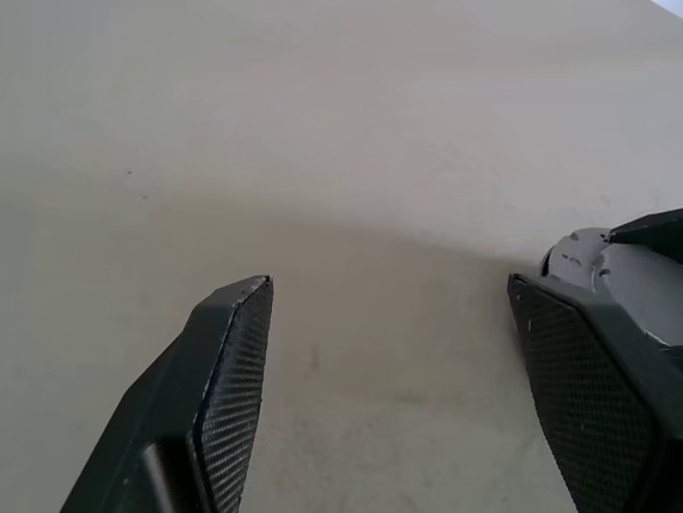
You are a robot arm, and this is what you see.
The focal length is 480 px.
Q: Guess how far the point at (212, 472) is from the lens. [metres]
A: Approximately 0.064 m.
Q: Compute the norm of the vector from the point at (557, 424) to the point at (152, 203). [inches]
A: The distance is about 8.0 in.
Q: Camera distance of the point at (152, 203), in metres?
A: 0.229 m from the camera.
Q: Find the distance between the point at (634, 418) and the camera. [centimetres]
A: That's 6.2 cm.
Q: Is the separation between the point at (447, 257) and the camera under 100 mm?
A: no
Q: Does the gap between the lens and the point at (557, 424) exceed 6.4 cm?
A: yes
